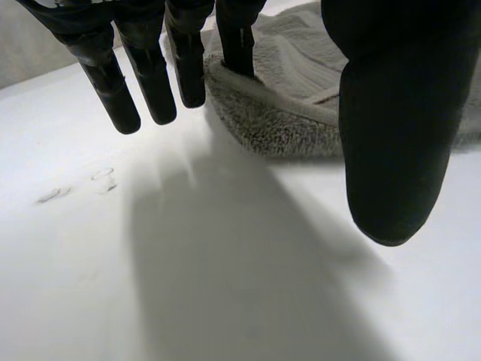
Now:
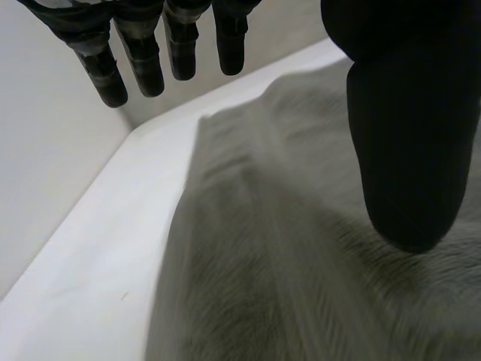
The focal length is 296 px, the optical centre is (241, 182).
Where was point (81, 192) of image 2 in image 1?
out of view
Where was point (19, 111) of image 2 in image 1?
out of view
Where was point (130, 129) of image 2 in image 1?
out of view
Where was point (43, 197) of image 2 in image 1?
out of view
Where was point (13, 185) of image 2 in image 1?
out of view
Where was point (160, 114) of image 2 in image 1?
[21, 81]
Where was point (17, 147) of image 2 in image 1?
out of view
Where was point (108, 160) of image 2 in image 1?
out of view
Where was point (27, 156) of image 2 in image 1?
out of view
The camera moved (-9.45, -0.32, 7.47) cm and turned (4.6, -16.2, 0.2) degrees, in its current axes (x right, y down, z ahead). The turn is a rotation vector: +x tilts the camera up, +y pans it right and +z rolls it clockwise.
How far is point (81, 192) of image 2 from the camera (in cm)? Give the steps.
In image 1: out of view, so can't triangulate
Estimated depth ~ 43.7 cm
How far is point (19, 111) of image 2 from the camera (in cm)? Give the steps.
In image 1: out of view, so can't triangulate
Estimated depth ~ 38.6 cm
